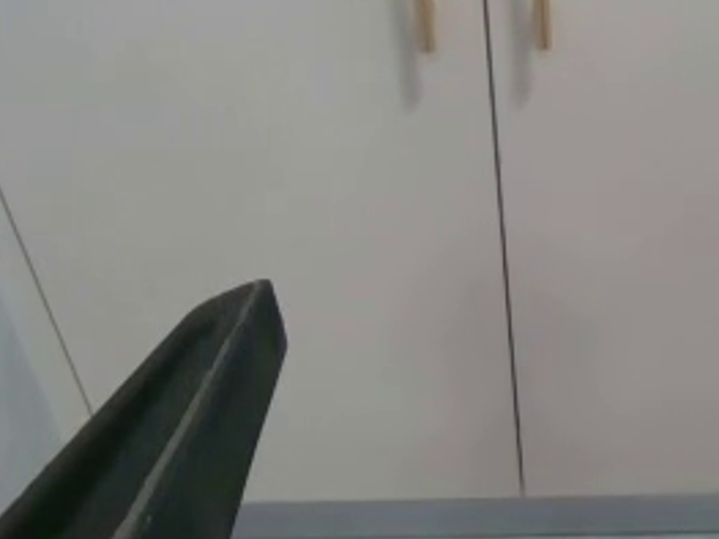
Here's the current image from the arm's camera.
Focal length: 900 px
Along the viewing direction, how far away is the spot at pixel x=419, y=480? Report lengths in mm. It's 880 mm away.
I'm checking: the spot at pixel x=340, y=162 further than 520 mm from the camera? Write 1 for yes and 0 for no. 1
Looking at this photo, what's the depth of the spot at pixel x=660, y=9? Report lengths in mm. Estimated at 605 mm.
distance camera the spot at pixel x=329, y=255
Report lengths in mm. Its depth is about 756 mm.
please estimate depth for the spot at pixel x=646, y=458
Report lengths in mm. I'd say 823 mm.
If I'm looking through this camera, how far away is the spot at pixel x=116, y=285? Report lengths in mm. Roughly 803 mm.
